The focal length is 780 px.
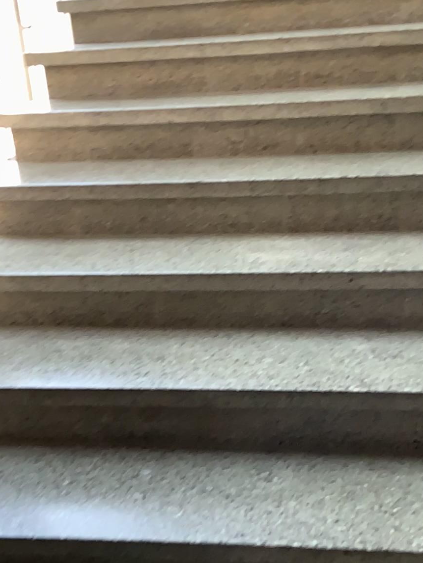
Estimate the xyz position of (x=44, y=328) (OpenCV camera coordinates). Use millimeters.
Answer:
(-393, 110, 1839)

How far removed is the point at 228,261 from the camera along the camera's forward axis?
1838 mm

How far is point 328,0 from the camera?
2.61m

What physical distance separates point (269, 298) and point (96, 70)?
111cm

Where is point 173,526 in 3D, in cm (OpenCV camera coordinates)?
(-7, 45, 142)

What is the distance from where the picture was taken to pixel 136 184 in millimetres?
2121

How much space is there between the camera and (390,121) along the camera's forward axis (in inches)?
84.6

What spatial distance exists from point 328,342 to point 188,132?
824 mm

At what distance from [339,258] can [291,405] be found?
1.25 feet

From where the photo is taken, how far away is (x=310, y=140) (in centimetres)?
211

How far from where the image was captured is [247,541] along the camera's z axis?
1.38 meters

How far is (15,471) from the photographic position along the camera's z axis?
4.91ft

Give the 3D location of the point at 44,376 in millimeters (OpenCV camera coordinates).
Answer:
(-359, 204, 1677)

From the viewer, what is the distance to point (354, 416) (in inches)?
62.0

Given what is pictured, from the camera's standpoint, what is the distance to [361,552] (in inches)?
54.3
